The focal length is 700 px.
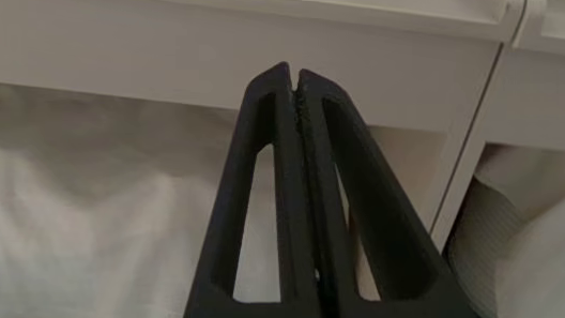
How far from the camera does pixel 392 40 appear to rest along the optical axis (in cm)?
52.6

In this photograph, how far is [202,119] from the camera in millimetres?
814

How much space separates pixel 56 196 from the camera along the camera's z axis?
736 millimetres

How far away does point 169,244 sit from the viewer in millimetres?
753

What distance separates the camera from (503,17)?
515 mm

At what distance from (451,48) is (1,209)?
0.493m

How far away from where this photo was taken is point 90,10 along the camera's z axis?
0.498m

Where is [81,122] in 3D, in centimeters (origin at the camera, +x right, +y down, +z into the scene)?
(-23.2, -4.3, 79.0)

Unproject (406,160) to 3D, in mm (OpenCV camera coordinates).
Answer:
(114, -1, 669)

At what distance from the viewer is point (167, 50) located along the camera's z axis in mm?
524

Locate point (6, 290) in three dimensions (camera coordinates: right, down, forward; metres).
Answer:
(-0.311, 0.147, 0.776)

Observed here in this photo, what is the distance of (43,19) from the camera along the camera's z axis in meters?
0.502

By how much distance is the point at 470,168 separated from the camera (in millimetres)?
609

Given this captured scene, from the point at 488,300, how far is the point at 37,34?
0.607 meters
